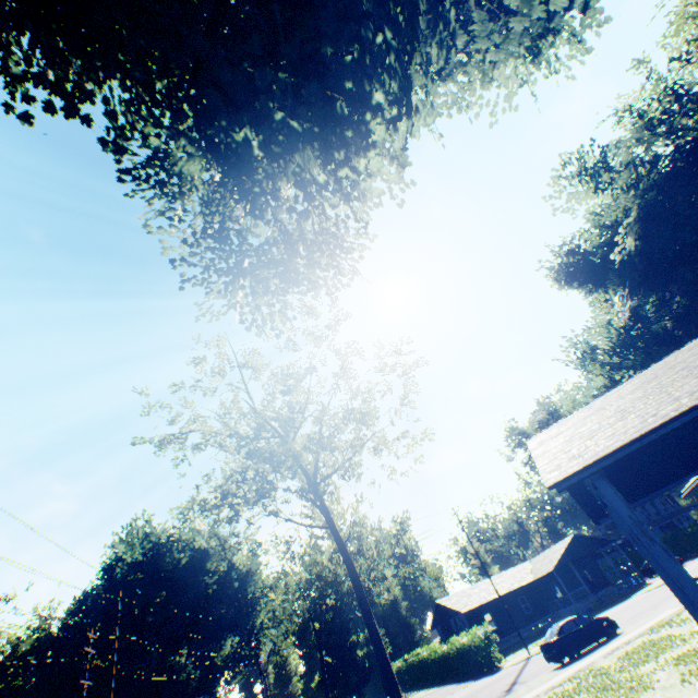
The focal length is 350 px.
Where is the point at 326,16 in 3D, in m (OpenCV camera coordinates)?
(-0.65, -9.60, 10.09)

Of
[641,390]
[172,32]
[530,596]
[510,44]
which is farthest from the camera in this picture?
[530,596]

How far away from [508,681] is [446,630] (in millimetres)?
25760

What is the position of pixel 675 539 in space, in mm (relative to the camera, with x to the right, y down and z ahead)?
(42263, 24624, 45156)

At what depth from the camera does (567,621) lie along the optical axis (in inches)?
825

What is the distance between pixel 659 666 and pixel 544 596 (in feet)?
118

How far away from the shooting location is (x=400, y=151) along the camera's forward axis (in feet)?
50.3

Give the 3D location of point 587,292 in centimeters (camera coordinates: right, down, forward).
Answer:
(1687, -398, 2470)

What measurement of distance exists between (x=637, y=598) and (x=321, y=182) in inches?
1678

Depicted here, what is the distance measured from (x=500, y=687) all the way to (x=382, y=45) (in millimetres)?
34854

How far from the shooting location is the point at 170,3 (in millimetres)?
8742

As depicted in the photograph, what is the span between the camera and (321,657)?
140 feet

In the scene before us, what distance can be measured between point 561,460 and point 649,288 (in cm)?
1783

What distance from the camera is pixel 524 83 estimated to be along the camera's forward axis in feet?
63.9

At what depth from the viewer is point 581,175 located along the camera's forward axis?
813 inches

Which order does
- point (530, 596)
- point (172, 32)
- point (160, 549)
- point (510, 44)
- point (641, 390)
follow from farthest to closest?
point (160, 549), point (530, 596), point (510, 44), point (172, 32), point (641, 390)

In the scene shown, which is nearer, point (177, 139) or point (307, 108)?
point (307, 108)

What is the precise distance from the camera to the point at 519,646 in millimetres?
35938

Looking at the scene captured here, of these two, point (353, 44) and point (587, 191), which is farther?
point (587, 191)

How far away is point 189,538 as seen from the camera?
56562mm

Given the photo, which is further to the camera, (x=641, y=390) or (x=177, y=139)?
(x=177, y=139)

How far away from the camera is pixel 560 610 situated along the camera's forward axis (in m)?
39.0

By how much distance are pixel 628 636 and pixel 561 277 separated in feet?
73.4
